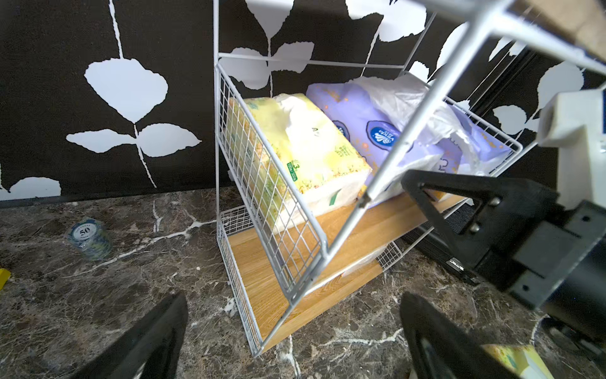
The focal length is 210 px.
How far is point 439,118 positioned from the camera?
195 millimetres

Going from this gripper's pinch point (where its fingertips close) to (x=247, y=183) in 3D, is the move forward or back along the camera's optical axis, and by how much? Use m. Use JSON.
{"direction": "forward", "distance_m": 0.099}

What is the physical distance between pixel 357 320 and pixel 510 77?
2.381 ft

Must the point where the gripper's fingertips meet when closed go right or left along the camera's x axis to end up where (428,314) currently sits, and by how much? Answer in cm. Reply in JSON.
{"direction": "right", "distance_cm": 4.9}

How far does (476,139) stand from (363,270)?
0.974 feet

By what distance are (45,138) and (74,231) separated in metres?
0.152

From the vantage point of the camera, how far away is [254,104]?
0.643 feet

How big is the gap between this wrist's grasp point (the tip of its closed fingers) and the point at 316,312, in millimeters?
315

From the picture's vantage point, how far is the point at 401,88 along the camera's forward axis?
22.8 centimetres

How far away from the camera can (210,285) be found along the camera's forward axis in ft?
1.196

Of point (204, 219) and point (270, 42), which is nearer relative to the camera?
point (270, 42)

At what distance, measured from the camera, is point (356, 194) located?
0.204 m

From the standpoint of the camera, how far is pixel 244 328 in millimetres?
333

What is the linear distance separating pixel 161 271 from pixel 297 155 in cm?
34.1

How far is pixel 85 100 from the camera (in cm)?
32.0

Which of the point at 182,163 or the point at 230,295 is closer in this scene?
the point at 230,295

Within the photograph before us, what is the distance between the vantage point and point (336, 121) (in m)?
0.214

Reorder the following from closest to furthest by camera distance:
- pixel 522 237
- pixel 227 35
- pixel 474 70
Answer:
pixel 522 237 < pixel 227 35 < pixel 474 70

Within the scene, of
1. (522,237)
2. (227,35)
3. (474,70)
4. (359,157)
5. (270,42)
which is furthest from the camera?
(474,70)

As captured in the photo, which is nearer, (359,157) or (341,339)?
(359,157)

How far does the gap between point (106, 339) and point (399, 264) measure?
1.757 ft

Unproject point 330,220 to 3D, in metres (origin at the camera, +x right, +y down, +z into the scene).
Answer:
(0.031, 0.032, 0.199)

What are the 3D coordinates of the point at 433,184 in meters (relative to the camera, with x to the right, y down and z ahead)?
(0.111, 0.001, 0.174)

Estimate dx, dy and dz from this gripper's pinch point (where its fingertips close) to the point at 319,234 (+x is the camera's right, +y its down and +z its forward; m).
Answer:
(0.011, -0.027, 0.011)

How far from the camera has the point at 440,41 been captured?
454mm

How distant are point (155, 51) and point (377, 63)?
0.402 meters

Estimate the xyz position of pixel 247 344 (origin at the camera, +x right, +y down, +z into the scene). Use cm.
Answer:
(-7.7, 23.0, 32.6)
